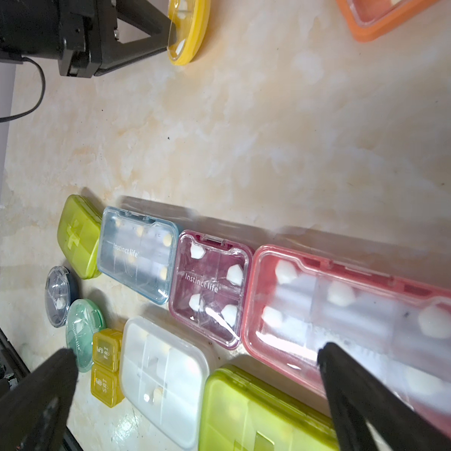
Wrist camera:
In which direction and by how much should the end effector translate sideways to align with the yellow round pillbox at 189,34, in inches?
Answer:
left: 0.4
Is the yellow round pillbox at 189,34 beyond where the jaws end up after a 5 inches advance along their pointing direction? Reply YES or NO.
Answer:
YES
